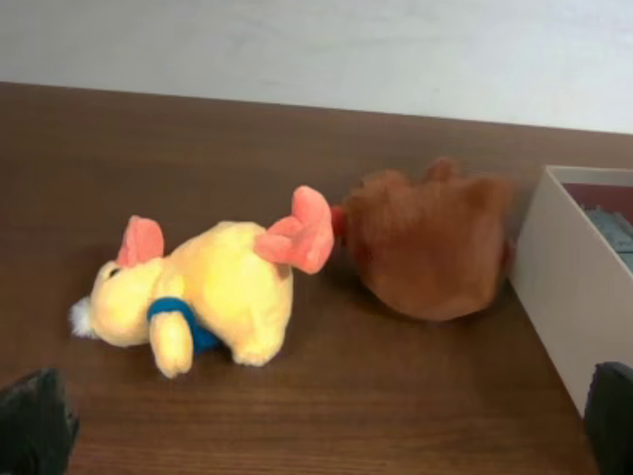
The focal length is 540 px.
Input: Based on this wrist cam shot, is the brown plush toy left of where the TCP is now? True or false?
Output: False
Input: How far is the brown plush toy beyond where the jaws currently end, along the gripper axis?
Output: 22 cm
